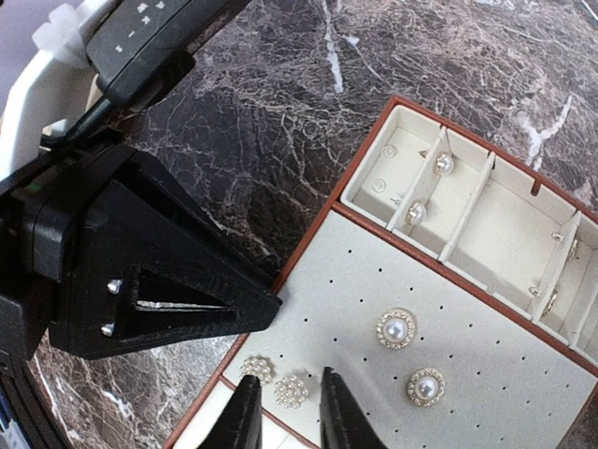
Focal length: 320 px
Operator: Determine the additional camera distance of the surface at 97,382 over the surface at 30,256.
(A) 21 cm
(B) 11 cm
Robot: B
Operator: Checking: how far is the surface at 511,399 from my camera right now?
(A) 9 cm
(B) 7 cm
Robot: A
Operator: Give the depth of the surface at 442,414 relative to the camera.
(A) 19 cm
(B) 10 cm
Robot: B
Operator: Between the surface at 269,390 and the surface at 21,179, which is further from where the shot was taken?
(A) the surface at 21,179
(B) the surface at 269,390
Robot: B
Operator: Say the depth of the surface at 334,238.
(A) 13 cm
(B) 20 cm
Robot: A
